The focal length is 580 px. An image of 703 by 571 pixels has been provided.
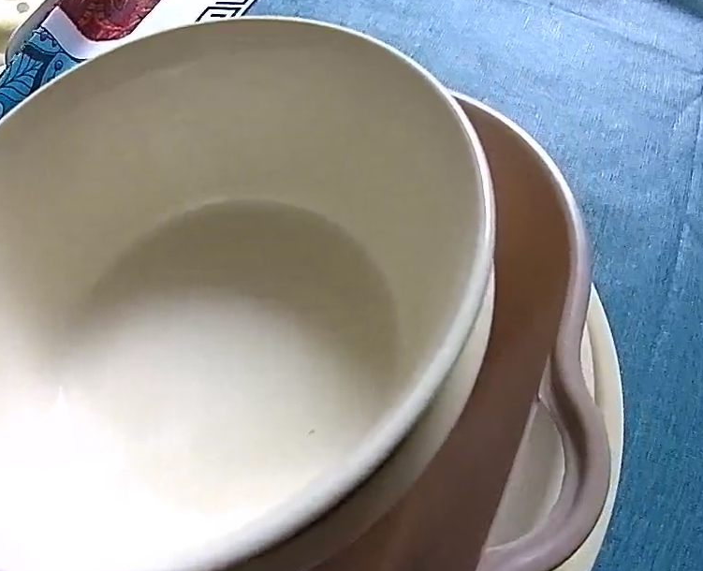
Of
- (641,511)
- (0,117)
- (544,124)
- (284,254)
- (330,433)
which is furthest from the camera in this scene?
(0,117)

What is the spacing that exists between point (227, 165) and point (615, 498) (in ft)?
0.447

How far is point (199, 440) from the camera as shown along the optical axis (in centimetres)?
10.3

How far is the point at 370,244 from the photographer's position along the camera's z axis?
0.116 metres

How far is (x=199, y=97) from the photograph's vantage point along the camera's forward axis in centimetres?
11.6

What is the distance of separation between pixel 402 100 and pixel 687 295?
130mm

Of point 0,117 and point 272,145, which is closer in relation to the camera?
point 272,145

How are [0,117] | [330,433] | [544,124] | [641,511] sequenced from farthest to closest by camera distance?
[0,117] > [544,124] > [641,511] > [330,433]

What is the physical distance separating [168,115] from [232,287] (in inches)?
1.61

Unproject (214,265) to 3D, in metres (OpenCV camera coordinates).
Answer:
(-0.029, -0.005, 0.121)

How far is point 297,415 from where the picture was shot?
0.338ft

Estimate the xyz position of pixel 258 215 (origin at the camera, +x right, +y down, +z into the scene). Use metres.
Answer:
(-0.020, -0.016, 0.125)

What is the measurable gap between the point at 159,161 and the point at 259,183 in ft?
0.075

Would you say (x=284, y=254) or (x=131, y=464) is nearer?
(x=131, y=464)

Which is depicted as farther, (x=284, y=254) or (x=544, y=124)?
(x=544, y=124)

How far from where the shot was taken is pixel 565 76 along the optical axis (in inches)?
8.66

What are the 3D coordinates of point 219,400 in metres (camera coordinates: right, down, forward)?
(-0.025, 0.021, 0.106)

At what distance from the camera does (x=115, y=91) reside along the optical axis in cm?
11.0

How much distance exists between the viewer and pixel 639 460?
0.499 ft

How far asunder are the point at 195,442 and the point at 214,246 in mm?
43

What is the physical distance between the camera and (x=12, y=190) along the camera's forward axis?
0.340 feet

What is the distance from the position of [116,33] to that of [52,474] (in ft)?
0.870

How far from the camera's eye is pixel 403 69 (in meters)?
0.098
